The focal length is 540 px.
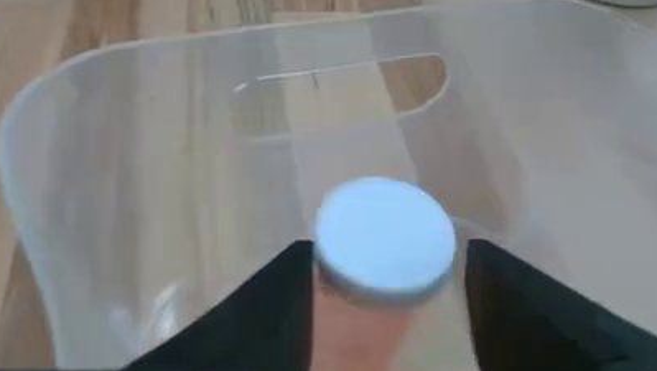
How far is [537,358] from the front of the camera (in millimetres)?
68

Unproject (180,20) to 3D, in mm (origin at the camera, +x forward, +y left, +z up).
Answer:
(234, 66, 73)

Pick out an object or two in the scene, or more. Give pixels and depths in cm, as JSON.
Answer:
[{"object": "medicine bottle", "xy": [374, 297], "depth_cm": 9.8}]

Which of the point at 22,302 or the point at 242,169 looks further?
the point at 242,169

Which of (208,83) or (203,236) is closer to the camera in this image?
(203,236)

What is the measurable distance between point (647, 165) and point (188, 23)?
20.5 centimetres

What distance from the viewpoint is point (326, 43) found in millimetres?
238

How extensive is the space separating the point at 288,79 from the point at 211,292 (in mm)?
99

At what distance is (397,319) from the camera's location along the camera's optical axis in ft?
0.342

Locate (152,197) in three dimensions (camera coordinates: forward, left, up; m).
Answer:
(0.177, 0.059, -0.004)

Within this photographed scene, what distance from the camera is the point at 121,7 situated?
23.5cm

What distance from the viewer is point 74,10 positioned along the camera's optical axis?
0.229 meters

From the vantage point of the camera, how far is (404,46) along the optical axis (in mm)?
245

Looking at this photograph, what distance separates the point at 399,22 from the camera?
0.256 m

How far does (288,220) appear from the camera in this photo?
7.05 inches

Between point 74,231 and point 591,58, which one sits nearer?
point 74,231

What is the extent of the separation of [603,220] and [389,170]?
0.081 metres

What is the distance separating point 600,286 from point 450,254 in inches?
4.11
